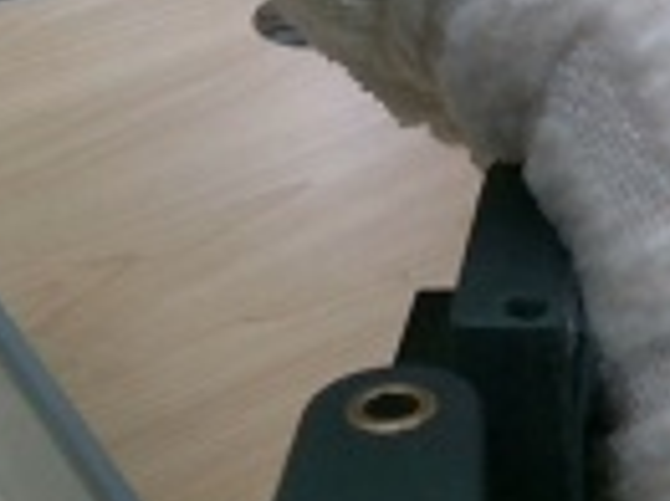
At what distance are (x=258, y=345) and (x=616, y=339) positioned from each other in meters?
0.311

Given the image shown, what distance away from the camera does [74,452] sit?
0.255 m

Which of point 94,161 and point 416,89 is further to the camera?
point 94,161

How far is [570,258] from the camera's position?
0.280 ft

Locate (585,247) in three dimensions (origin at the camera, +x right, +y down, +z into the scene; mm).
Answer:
(19, 0, 84)

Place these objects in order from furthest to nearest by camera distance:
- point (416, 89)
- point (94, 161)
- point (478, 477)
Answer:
point (94, 161) > point (416, 89) > point (478, 477)

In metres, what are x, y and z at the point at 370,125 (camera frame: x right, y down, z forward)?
(0.016, -0.053, 0.476)

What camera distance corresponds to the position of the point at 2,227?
437 millimetres

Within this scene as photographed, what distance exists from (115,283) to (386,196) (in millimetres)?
104

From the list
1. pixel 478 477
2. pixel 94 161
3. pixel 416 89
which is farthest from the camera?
pixel 94 161

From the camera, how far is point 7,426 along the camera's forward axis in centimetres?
31.1

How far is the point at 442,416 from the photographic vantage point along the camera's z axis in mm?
71

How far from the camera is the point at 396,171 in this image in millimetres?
454

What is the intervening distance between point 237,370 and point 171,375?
0.021 m

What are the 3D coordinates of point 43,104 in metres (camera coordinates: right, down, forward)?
(-0.115, -0.061, 0.489)

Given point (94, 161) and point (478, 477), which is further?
point (94, 161)

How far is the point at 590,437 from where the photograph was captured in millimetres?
86

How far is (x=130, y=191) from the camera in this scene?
0.449 m

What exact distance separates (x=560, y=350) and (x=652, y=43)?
0.024m

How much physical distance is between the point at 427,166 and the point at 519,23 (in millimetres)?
373

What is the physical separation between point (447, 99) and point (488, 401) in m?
0.028

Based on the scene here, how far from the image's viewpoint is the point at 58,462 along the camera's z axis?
26.8 cm
